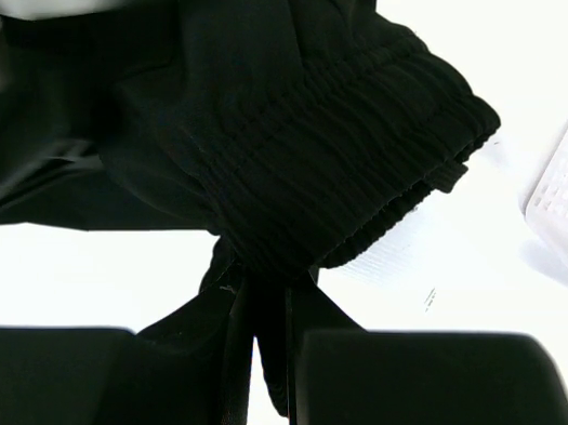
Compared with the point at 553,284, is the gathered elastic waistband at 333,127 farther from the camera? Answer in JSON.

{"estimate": false}

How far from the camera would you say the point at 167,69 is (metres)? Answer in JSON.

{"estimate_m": 0.131}

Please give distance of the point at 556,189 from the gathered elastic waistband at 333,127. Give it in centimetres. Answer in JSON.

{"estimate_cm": 26.1}

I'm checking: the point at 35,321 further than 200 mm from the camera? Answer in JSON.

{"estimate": true}

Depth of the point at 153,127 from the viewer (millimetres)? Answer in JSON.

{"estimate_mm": 129}

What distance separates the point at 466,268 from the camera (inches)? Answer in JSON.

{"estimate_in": 13.3}

